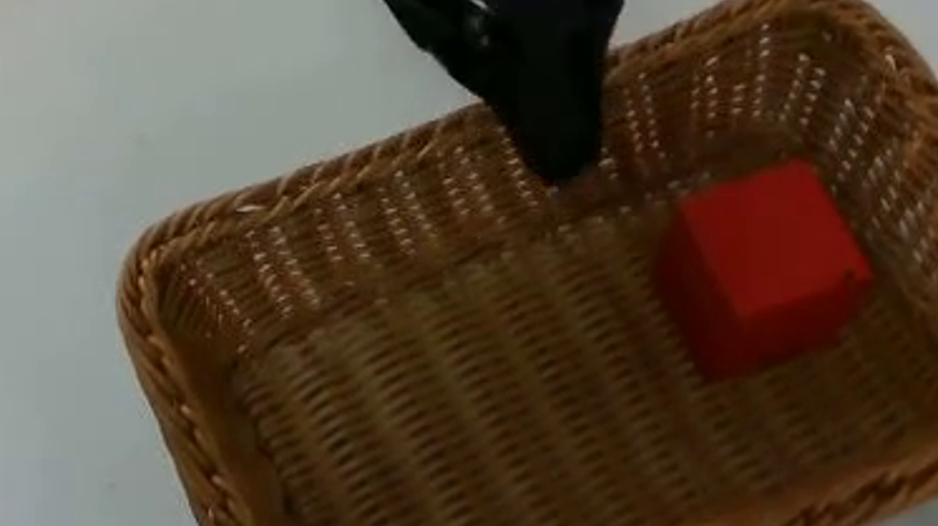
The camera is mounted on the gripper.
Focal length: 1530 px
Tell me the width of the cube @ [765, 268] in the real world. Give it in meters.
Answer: 0.067 m
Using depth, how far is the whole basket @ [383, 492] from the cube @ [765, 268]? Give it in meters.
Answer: 0.148 m
